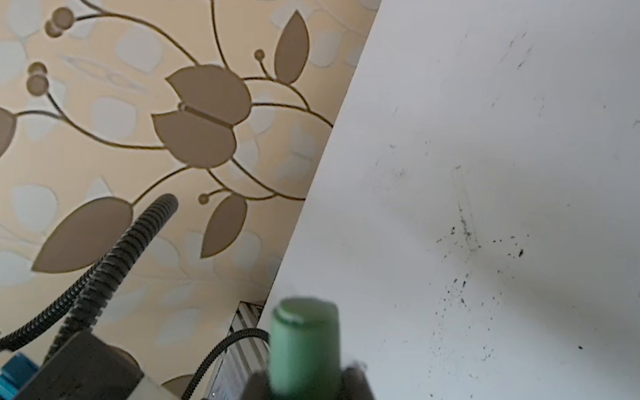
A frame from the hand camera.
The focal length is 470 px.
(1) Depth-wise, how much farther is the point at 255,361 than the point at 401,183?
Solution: Roughly 17.6 cm
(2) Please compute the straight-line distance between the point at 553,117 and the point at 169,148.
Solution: Roughly 52.9 cm
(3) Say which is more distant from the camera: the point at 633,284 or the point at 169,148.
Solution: The point at 169,148
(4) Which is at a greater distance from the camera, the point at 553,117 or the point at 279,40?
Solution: The point at 279,40
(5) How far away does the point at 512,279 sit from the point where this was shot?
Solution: Roughly 40.1 cm
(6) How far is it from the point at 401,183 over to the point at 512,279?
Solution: Roughly 18.1 cm
